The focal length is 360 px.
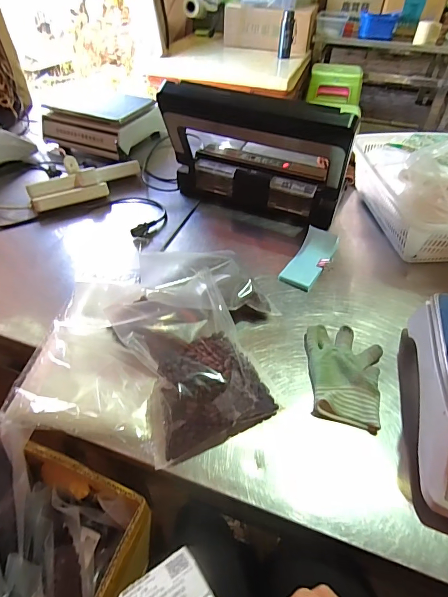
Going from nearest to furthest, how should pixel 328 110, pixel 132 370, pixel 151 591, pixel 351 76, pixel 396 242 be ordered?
pixel 151 591
pixel 132 370
pixel 328 110
pixel 396 242
pixel 351 76

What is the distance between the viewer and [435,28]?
1.879m

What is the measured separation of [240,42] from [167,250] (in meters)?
2.072

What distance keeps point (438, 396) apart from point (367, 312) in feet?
0.722

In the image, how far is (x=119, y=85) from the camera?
2387 mm

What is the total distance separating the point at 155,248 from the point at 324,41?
216.4 centimetres

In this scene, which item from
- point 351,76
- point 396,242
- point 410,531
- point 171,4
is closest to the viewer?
point 410,531

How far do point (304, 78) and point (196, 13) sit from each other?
74.4 cm

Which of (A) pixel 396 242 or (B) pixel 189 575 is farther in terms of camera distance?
(A) pixel 396 242

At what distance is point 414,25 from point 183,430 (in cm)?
253.9

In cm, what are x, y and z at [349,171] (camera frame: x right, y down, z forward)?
(31.8, -32.0, 90.6)

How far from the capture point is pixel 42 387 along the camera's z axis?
0.502 metres

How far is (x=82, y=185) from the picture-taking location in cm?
84.6

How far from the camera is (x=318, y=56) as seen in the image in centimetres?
216.2

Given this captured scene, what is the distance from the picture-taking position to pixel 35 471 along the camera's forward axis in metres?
0.527

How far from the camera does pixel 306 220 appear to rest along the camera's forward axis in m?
0.810

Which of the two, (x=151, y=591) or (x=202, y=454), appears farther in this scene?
(x=202, y=454)

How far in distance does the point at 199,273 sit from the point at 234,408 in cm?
20.1

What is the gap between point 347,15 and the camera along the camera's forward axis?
2.078m

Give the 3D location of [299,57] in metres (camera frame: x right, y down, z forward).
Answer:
(0.437, -1.399, 2.084)

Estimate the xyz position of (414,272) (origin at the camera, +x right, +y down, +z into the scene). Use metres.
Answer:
(0.386, -0.052, 0.725)

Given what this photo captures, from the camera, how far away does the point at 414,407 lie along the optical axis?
488 millimetres
